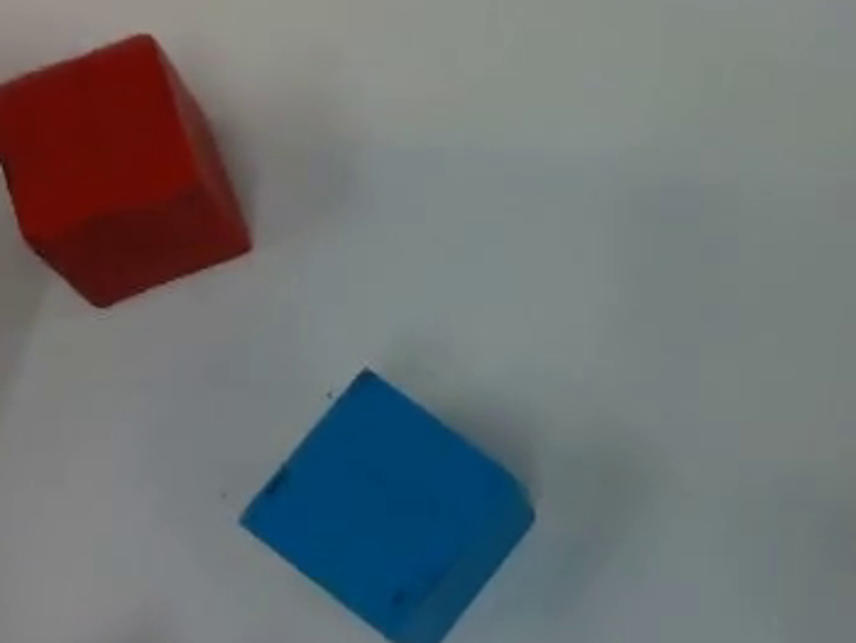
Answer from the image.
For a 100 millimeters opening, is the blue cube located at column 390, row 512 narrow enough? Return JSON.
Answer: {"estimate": true}
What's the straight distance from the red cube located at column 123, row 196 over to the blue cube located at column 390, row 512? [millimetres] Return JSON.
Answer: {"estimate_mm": 115}
